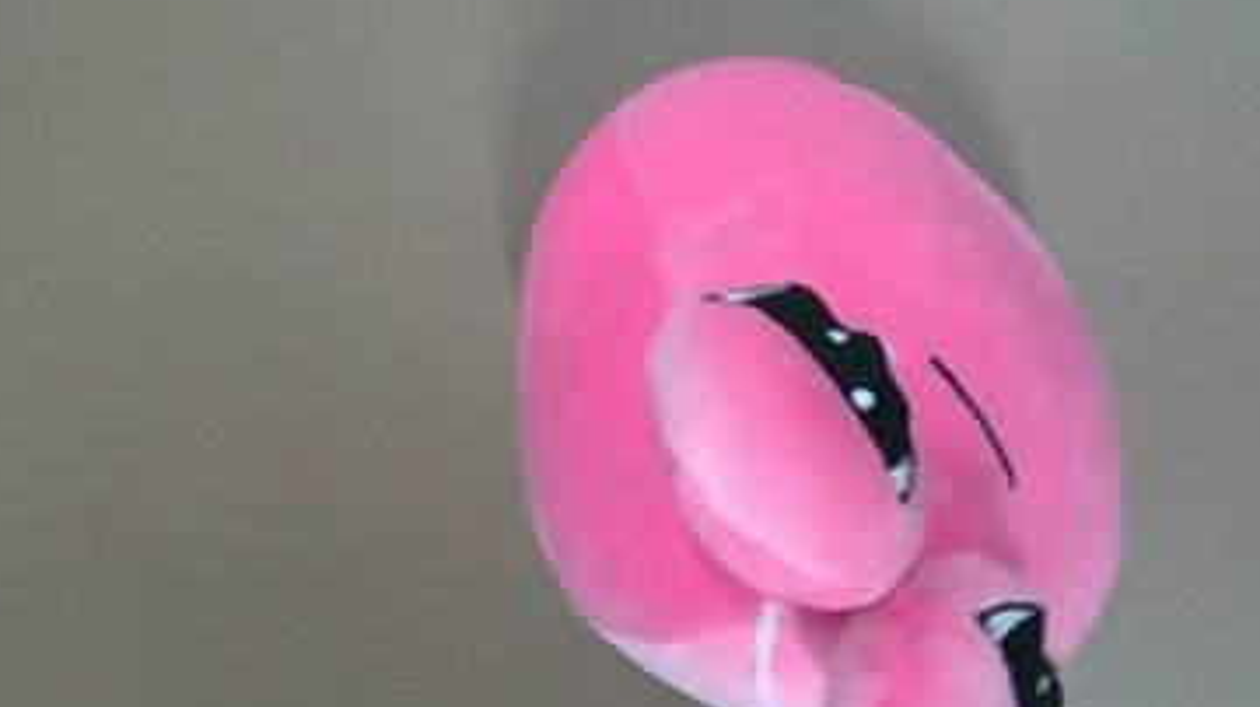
how wide is the pink toy located at column 824, row 474, more than 9 cm? Answer in JSON.
Answer: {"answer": true}
what depth is the pink toy located at column 824, row 474 at
I need it in cm. Answer in JSON.
Answer: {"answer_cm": 22.2}
